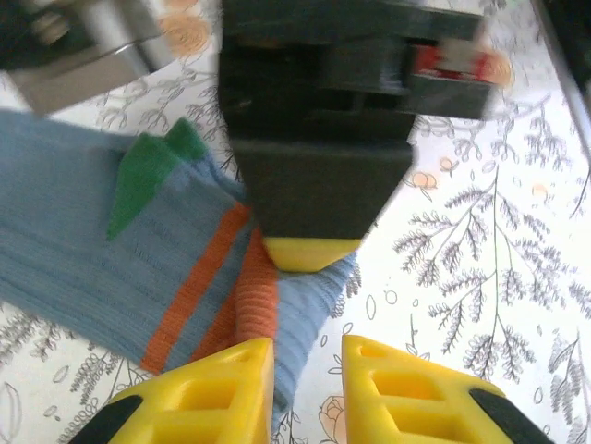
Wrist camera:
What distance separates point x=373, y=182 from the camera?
111 mm from the camera.
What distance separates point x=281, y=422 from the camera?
144 mm from the camera.
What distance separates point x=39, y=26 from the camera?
90 mm from the camera.
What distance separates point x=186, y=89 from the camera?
211 mm from the camera.
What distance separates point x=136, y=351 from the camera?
147 mm from the camera.
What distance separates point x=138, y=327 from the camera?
148 mm from the camera.
